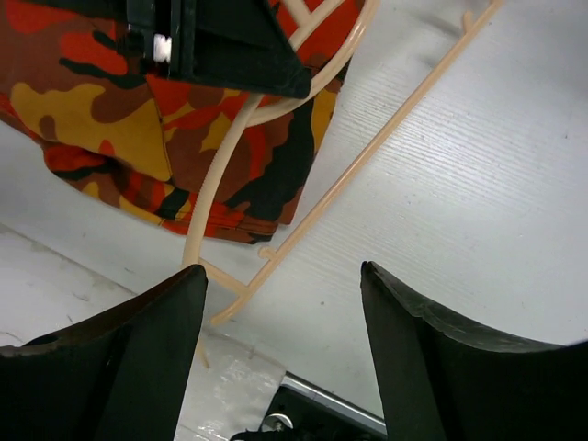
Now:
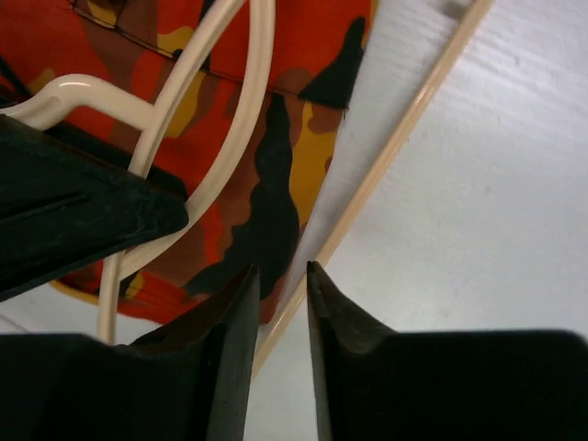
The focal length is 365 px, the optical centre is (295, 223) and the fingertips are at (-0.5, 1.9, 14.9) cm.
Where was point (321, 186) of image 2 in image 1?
[326, 129]
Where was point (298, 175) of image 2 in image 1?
[316, 117]
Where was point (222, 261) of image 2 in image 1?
[262, 176]
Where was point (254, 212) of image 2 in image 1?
[289, 137]
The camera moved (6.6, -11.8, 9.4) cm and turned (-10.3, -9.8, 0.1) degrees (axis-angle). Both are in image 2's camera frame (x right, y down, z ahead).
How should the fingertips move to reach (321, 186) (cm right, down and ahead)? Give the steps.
In image 1: (326, 129)
Lens distortion: small
Corrected for the turn = (326, 129) rotated by (10.3, 9.8, -0.1) degrees = (395, 50)
Disparity in y = 50 - 186 = -136 px
Pixels from centre = 50 - 223 = -173 px
Depth = (focal length * move down - pixels from centre * move ahead) / disparity = (365 * (-11.8) - (-173) * 9.4) / (-136) = (-4307 - (-1626.2)) / (-136) = -2680.8 / (-136) = 19.7 cm
Right of the camera = (x - centre x) * depth / focal length = (321 - 295) * 19.7 / 365 = 1.4 cm
Down from the camera = (y - centre y) * depth / focal length = (186 - 223) * 19.7 / 365 = -2.0 cm
Offset = (right, down, depth) - fingertips = (1.4, -2.0, 19.7) - (-0.5, 1.9, 14.9) = (1.9, -3.9, 4.8) cm
Between the fingers? no
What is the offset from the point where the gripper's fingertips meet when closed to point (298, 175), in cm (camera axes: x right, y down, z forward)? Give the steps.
In image 1: (316, 117)
Lens distortion: small
Corrected for the turn = (316, 117) rotated by (10.3, 9.8, -0.1) degrees = (384, 37)
Disparity in y = 37 - 175 = -138 px
Pixels from centre = 37 - 223 = -186 px
Depth = (focal length * move down - pixels from centre * move ahead) / disparity = (365 * (-11.8) - (-186) * 9.4) / (-138) = (-4307 - (-1748.4)) / (-138) = -2558.6 / (-138) = 18.5 cm
Right of the camera = (x - centre x) * depth / focal length = (298 - 295) * 18.5 / 365 = 0.2 cm
Down from the camera = (y - centre y) * depth / focal length = (175 - 223) * 18.5 / 365 = -2.4 cm
Offset = (right, down, depth) - fingertips = (0.2, -2.4, 18.5) - (-0.5, 1.9, 14.9) = (0.7, -4.3, 3.6) cm
Between the fingers? no
